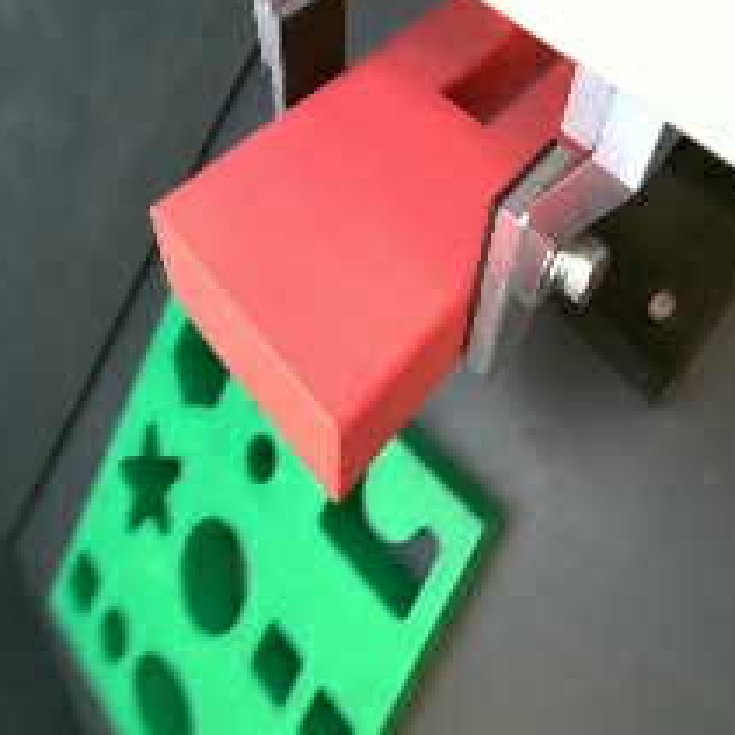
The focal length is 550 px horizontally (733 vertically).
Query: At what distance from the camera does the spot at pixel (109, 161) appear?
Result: 40.6 cm
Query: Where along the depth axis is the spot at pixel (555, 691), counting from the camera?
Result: 29.0 cm
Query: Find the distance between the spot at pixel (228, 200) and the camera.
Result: 13.2 cm
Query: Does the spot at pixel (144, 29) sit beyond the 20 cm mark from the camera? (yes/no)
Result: Yes
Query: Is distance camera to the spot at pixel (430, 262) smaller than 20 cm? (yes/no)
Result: Yes
